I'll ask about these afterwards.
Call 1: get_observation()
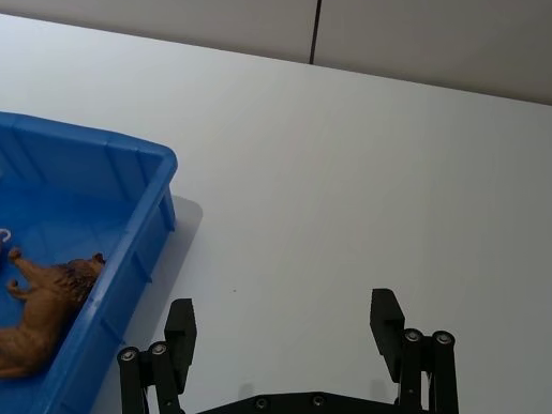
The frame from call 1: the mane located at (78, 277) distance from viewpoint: 276 mm
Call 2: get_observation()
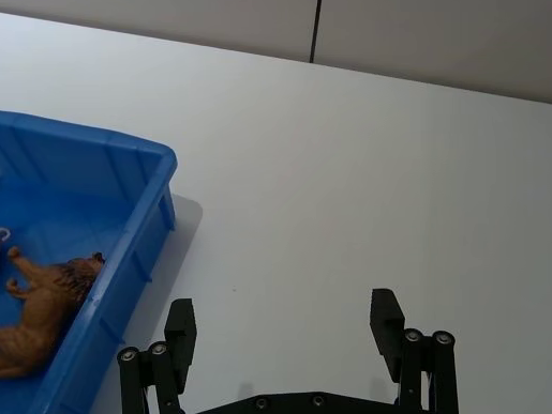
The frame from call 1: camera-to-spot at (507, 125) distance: 424 mm
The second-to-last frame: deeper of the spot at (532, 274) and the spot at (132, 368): The spot at (532, 274)
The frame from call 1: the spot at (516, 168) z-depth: 393 mm
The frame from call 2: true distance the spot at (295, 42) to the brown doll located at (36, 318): 369 mm
